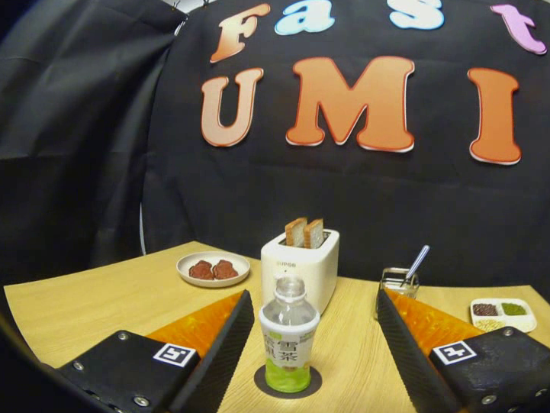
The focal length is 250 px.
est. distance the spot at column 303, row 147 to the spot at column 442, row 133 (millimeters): 357
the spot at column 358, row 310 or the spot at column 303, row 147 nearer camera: spot at column 358, row 310
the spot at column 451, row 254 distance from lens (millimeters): 481
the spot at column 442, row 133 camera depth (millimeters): 456
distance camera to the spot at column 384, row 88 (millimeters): 509
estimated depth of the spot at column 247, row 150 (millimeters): 751
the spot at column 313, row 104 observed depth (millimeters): 611
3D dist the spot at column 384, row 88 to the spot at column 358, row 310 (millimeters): 579
